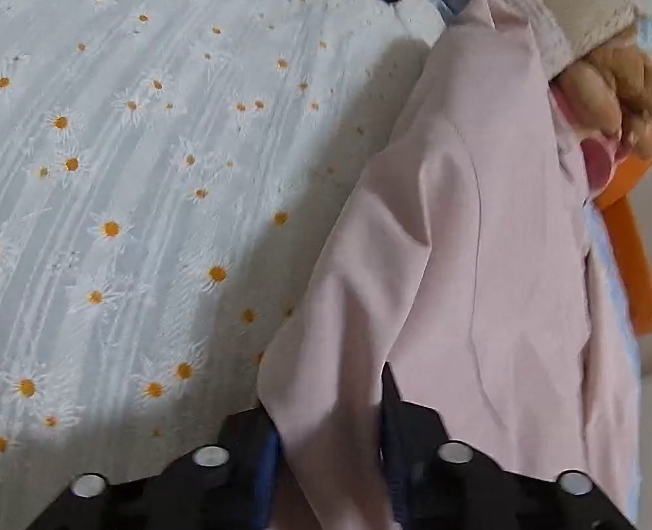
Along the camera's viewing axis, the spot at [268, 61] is 192 mm out.
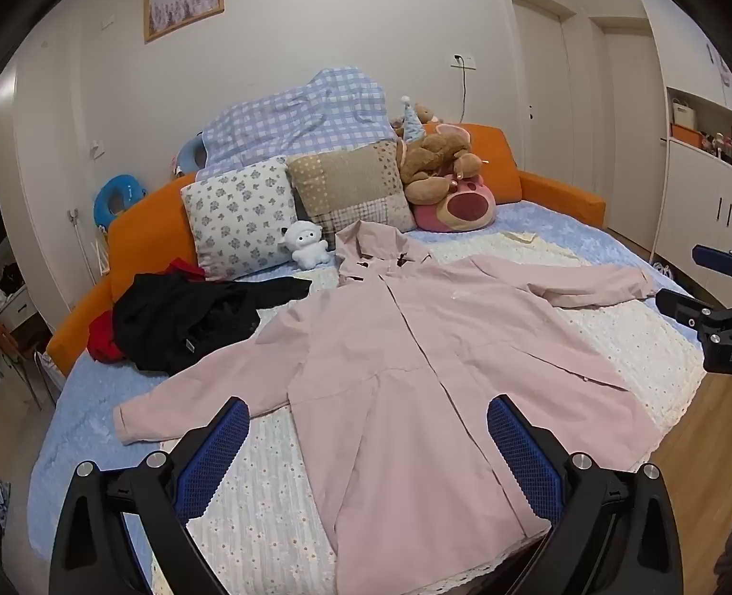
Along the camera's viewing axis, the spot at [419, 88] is 1253 mm out.
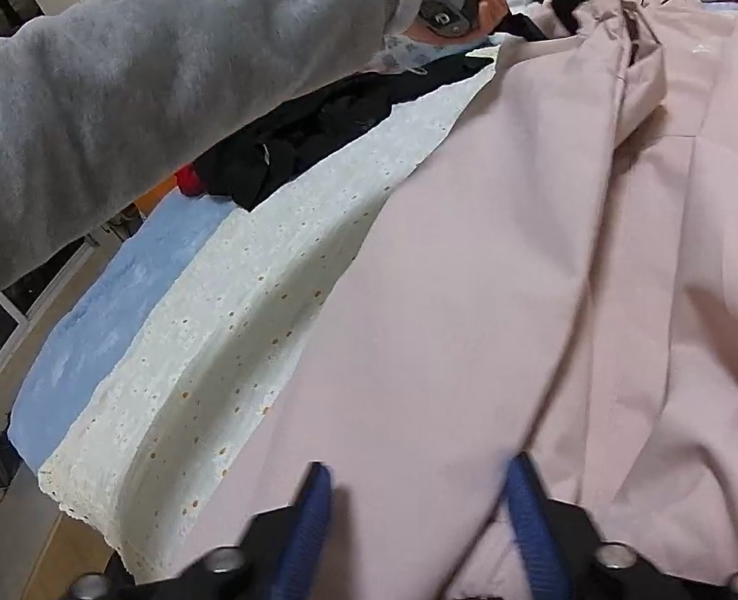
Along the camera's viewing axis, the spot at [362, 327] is 165 mm out.
